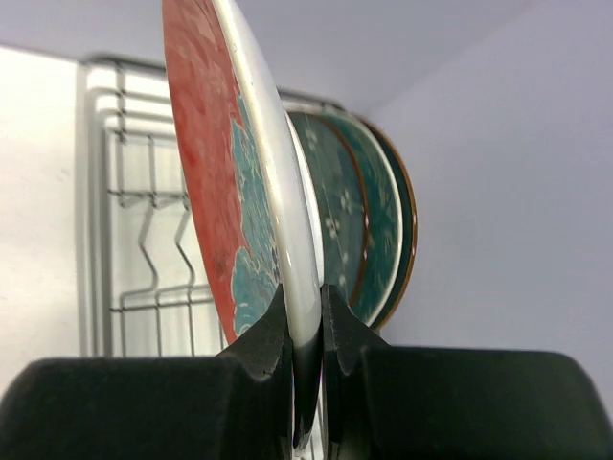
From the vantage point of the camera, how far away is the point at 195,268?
1.309 ft

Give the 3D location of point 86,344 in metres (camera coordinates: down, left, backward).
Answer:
(0.101, 0.202, -0.336)

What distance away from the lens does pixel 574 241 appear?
33.8 cm

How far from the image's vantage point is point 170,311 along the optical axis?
1.240 feet

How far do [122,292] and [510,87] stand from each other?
442mm

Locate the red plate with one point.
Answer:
(206, 172)

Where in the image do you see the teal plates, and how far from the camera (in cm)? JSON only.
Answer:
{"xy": [373, 231], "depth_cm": 27.3}

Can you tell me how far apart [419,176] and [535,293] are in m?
0.195

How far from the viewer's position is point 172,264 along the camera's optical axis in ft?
1.273

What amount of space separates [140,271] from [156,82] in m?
0.208

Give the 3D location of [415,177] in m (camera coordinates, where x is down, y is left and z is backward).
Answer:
(-0.071, -0.135, -0.490)

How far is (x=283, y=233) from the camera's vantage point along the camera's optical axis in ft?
0.319

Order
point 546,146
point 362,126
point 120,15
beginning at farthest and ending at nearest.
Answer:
1. point 546,146
2. point 120,15
3. point 362,126

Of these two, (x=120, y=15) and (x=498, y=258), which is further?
(x=498, y=258)

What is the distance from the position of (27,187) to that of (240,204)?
27.1 centimetres

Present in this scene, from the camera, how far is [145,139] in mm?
396

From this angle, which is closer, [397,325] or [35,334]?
[35,334]

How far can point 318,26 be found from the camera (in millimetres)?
369

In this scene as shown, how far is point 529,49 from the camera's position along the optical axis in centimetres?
37.2
